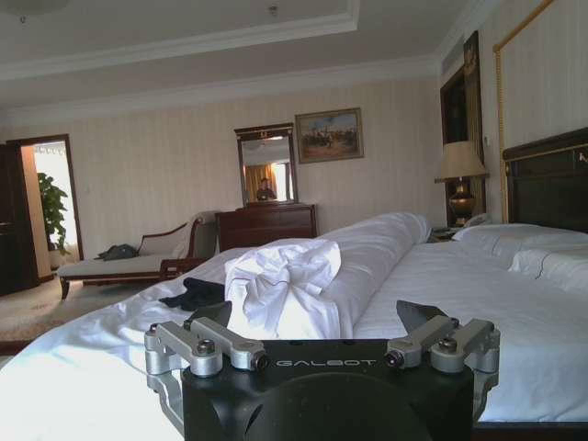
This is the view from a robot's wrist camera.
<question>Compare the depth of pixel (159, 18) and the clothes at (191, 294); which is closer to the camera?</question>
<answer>the clothes at (191, 294)</answer>
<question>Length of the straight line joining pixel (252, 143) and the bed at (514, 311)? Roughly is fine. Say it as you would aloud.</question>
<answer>three hundred eighty-four centimetres</answer>
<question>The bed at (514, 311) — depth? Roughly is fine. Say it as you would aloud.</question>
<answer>one hundred eight centimetres</answer>
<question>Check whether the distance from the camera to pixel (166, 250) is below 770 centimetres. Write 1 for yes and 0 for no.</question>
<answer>1</answer>
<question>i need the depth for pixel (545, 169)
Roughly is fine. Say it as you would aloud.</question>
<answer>two hundred thirteen centimetres</answer>
